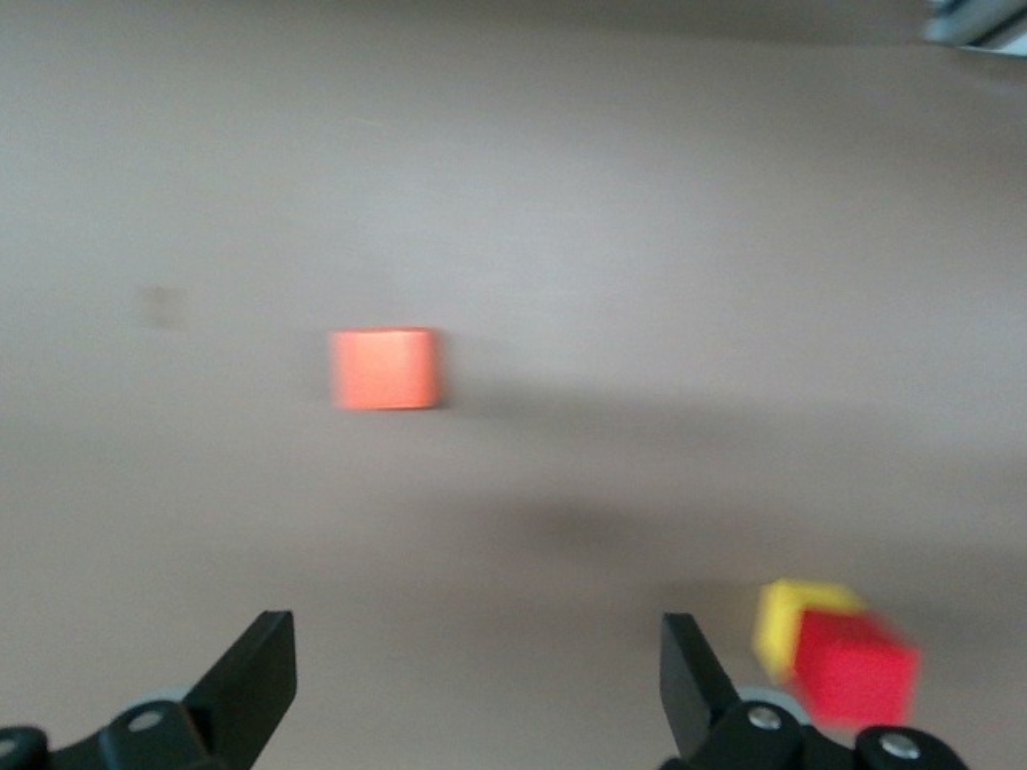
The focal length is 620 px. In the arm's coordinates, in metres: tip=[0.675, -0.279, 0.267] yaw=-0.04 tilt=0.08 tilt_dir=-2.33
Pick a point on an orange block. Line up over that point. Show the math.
Orange block: at (382, 368)
Going straight down, the gripper lands at: (524, 422)
Offset right in the image ≈ -0.086 m
Offset up in the image ≈ 0.045 m
Image right, in the arm's axes = (cos(yaw), sin(yaw)) = (cos(-0.04), sin(-0.04)) = (0.999, -0.040)
Image up, in the arm's axes = (-sin(yaw), cos(yaw)) = (0.040, 0.999)
Move = offset right · image right + offset up · image up = -0.086 · (0.999, -0.040) + 0.045 · (0.040, 0.999) = (-0.084, 0.048) m
Target = tip + move = (0.675, -0.279) + (-0.084, 0.048) = (0.591, -0.231) m
Distance to move = √((-0.084)² + 0.048²) = 0.097 m
Lined up before the move (within 0.02 m)? 0.097 ≥ 0.02, so no
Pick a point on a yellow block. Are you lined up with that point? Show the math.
Yellow block: at (787, 597)
Going straight down, the gripper lands at: (524, 422)
Offset right in the image ≈ 0.179 m
Offset up in the image ≈ -0.118 m
Image right, in the arm's axes = (cos(yaw), sin(yaw)) = (cos(-0.04), sin(-0.04)) = (0.999, -0.040)
Image up, in the arm's axes = (-sin(yaw), cos(yaw)) = (0.040, 0.999)
Move = offset right · image right + offset up · image up = 0.179 · (0.999, -0.040) + (-0.118) · (0.040, 0.999) = (0.174, -0.125) m
Target = tip + move = (0.675, -0.279) + (0.174, -0.125) = (0.849, -0.404) m
Distance to move = √(0.174² + (-0.125)²) = 0.214 m
Lined up (within 0.02 m)? 0.214 ≥ 0.02, so no
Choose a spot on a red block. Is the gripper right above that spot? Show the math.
Red block: at (857, 669)
Going straight down, the gripper lands at: (524, 422)
Offset right in the image ≈ 0.190 m
Offset up in the image ≈ -0.122 m
Image right, in the arm's axes = (cos(yaw), sin(yaw)) = (cos(-0.04), sin(-0.04)) = (0.999, -0.040)
Image up, in the arm's axes = (-sin(yaw), cos(yaw)) = (0.040, 0.999)
Move = offset right · image right + offset up · image up = 0.190 · (0.999, -0.040) + (-0.122) · (0.040, 0.999) = (0.185, -0.129) m
Target = tip + move = (0.675, -0.279) + (0.185, -0.129) = (0.860, -0.408) m
Distance to move = √(0.185² + (-0.129)²) = 0.226 m
Lined up (within 0.02 m)? 0.226 ≥ 0.02, so no
